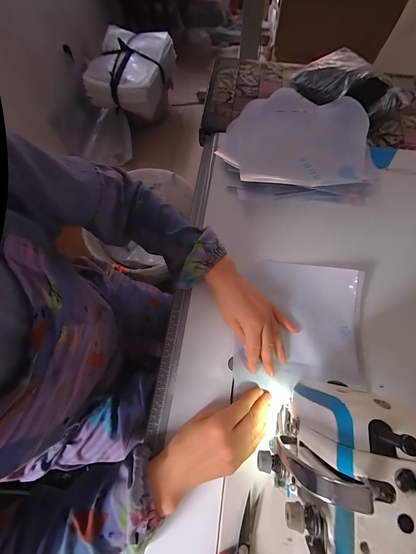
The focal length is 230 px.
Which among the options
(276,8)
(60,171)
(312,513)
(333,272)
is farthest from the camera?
(276,8)

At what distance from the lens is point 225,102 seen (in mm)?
574

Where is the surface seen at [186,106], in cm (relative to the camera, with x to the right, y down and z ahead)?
(-15.9, -124.8, 167.8)

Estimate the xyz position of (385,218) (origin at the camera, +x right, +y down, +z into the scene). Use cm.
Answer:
(36.4, -12.0, 46.9)

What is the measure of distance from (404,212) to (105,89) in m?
1.512

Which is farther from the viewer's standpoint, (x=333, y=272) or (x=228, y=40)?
(x=228, y=40)

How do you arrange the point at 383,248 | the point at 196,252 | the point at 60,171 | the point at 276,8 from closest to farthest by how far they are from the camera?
the point at 60,171 < the point at 196,252 < the point at 383,248 < the point at 276,8

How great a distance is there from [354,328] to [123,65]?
1644 millimetres

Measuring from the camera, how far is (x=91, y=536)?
258mm

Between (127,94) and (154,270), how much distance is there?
1123 millimetres

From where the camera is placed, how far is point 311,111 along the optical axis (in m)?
0.549

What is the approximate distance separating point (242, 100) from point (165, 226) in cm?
43.3

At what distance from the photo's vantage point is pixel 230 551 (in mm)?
290

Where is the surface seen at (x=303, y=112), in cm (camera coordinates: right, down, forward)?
(22.8, -39.4, 54.7)

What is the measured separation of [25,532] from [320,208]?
63.5 centimetres

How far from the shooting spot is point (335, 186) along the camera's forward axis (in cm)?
46.1

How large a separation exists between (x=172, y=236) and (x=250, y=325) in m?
0.184

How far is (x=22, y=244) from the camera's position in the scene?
9.95 inches

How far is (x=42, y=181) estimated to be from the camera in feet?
0.848

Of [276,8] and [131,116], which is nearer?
[131,116]

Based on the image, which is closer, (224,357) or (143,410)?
(224,357)

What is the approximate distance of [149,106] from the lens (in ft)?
4.178

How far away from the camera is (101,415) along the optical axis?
1.504 ft
